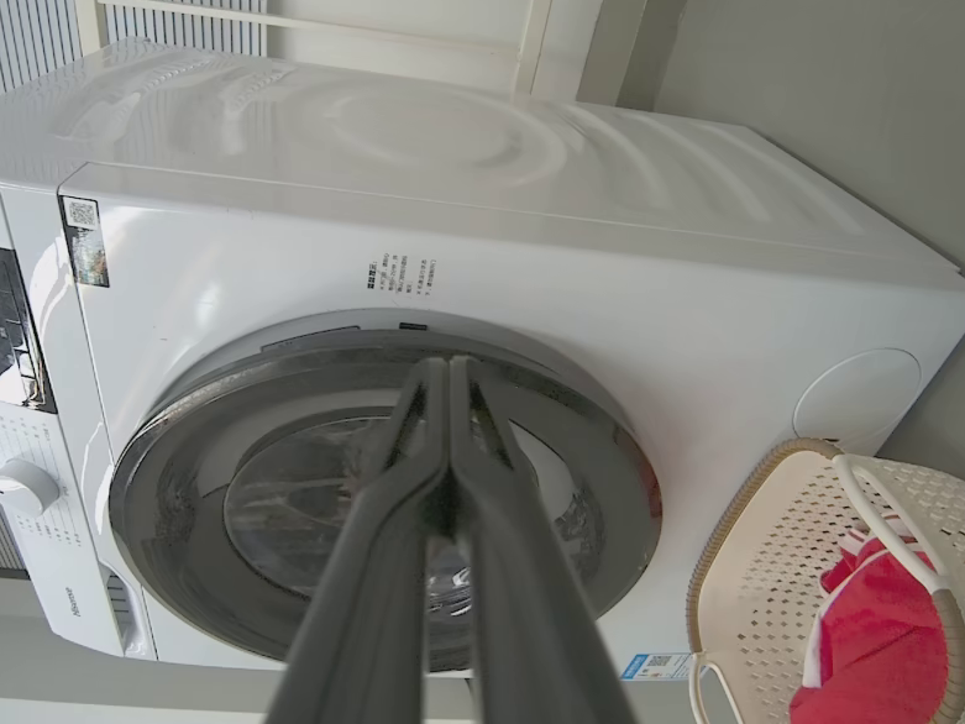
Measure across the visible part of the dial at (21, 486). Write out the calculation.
True size ≈ 5.7 cm
Edge pixels: (1, 466), (45, 510)
Apparent size = √((45 - 1)² + (510 - 466)²) = 62 px
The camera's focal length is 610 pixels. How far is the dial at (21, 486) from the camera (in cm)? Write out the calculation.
Depth = focal length × true size / apparent size = 610 × 5.7 / 62 = 56.1 cm
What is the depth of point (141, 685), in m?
2.264
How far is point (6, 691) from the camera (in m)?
2.072
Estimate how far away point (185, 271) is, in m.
0.451
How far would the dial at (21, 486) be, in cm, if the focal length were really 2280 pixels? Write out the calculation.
Depth = focal length × true size / apparent size = 2280 × 5.7 / 62 = 209.6 cm
